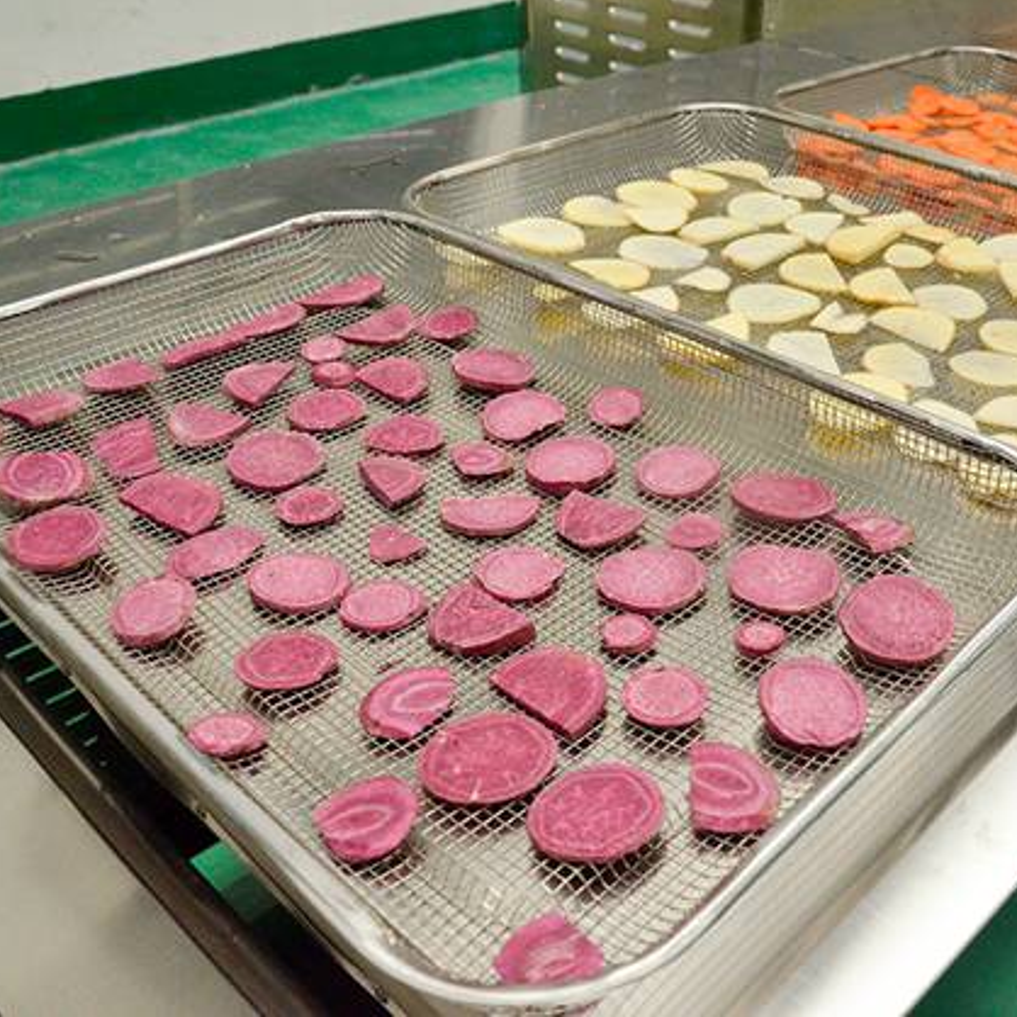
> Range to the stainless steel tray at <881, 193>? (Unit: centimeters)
106 cm.
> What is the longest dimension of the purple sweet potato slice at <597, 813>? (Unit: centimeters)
5 cm.
